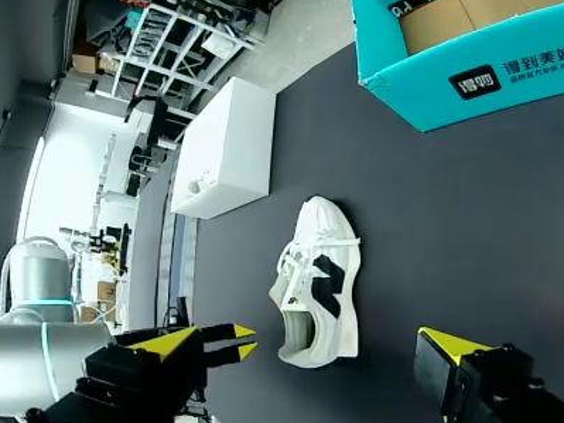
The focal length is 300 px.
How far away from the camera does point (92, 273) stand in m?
3.71

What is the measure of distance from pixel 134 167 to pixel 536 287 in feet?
12.79

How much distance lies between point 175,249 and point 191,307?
0.38m

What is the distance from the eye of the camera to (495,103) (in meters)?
0.30

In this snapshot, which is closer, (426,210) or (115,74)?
(426,210)

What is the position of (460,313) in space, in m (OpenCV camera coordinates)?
(0.228, 0.131, 0.317)

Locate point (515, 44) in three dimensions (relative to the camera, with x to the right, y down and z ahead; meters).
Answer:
(0.233, -0.179, 0.198)

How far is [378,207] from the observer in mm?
462

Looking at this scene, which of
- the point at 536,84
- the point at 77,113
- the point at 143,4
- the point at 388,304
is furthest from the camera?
the point at 77,113

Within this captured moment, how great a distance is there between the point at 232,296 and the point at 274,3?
3.70 meters

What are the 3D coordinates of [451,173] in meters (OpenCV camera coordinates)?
(0.236, -0.056, 0.365)

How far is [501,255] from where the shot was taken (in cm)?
28.9

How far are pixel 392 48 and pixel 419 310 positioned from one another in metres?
0.41

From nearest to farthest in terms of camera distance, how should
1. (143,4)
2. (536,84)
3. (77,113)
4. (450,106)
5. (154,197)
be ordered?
(536,84), (450,106), (154,197), (143,4), (77,113)

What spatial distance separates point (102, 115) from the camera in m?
4.22

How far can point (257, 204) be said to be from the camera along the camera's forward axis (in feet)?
2.52

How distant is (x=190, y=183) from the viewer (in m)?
0.97

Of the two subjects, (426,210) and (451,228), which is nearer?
(451,228)

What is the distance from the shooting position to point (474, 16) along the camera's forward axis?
343mm

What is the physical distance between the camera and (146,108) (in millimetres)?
3410

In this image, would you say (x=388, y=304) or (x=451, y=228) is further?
(x=388, y=304)

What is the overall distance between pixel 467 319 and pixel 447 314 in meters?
0.03

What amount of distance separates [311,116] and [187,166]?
513 millimetres
